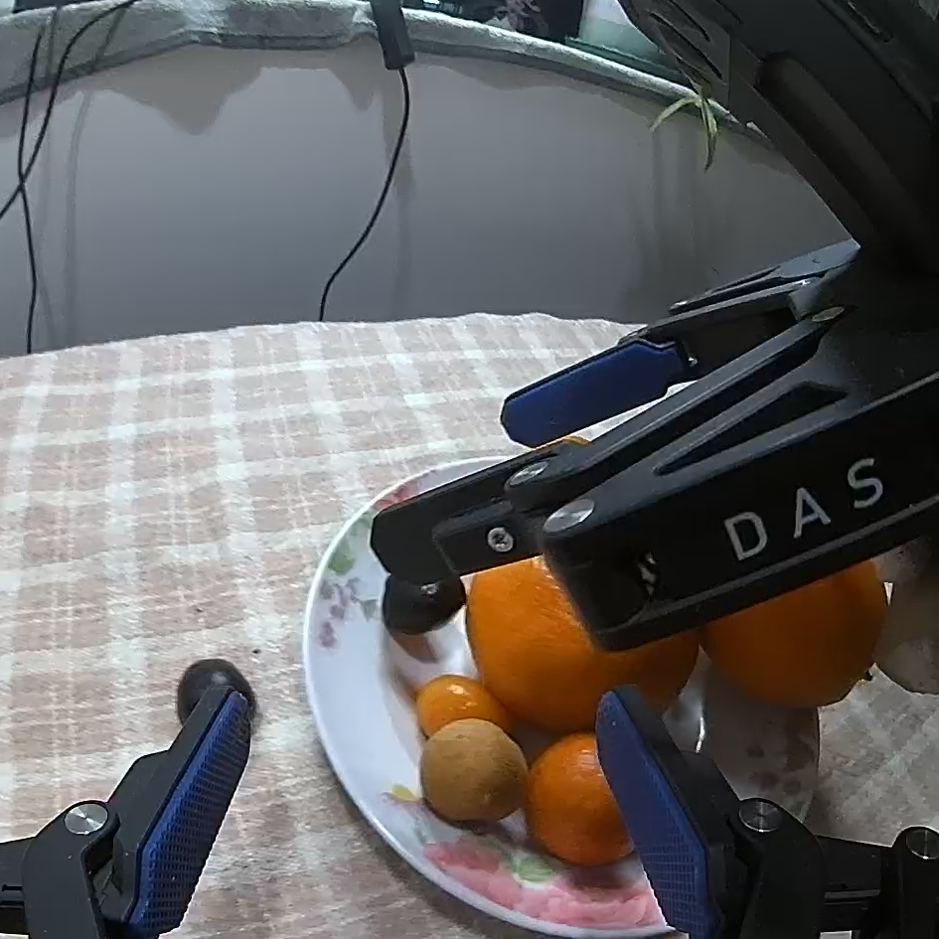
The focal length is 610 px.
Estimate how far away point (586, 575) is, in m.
0.07
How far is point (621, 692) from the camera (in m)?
0.11
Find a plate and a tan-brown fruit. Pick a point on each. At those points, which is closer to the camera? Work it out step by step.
Plate: pixel (361, 675), depth ≈ 17.3 cm
Tan-brown fruit: pixel (471, 769), depth ≈ 14.1 cm
Comparison: 14.1 < 17.3
Closer: tan-brown fruit
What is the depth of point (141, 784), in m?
0.08
